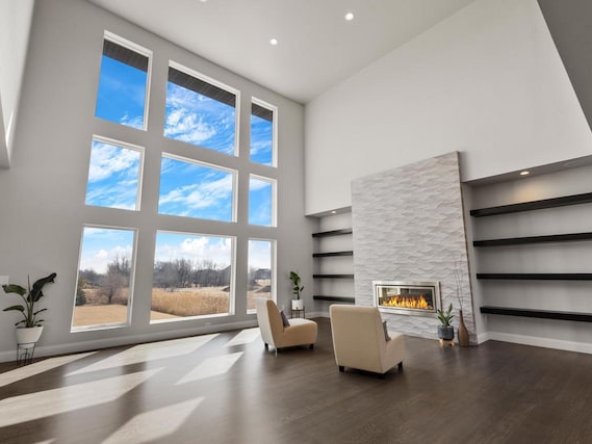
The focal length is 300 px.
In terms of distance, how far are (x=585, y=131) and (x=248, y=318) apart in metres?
7.39

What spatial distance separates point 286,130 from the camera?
9.34 meters

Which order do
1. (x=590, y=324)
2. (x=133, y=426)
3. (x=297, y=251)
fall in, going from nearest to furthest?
(x=133, y=426), (x=590, y=324), (x=297, y=251)

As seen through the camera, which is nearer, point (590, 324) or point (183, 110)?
point (590, 324)

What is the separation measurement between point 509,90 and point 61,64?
26.9ft

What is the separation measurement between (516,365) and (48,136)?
830cm

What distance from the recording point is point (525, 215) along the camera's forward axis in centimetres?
542

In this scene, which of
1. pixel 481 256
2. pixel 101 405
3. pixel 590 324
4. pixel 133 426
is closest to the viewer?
pixel 133 426

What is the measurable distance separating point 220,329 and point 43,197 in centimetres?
428

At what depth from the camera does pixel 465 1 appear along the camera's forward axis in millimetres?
5989

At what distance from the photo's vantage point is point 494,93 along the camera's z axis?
5.48 metres

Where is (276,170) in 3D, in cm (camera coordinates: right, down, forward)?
(-57, -152, 883)

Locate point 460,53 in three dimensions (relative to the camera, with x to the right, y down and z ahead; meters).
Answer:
(3.36, -3.44, 6.10)

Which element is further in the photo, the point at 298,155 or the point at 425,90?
the point at 298,155

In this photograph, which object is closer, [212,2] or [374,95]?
[212,2]

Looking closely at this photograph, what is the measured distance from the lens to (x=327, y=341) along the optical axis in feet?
19.0

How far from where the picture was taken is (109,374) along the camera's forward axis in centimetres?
401

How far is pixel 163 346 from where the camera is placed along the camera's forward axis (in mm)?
5603

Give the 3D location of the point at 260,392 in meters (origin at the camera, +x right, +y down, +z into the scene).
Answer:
(-0.38, 1.87, 3.31)

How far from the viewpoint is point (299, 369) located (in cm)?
411

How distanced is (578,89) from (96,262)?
734cm

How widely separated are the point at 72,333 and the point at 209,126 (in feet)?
17.5

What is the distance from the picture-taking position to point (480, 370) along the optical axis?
3.87 m
